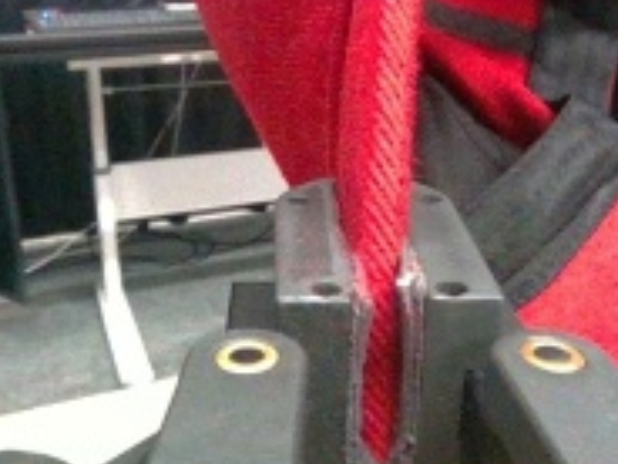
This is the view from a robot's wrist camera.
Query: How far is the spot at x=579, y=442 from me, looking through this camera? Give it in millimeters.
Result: Around 63 mm.
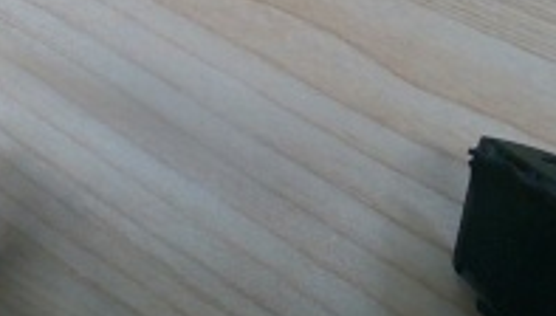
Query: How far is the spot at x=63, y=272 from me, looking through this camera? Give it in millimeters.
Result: Around 106 mm.
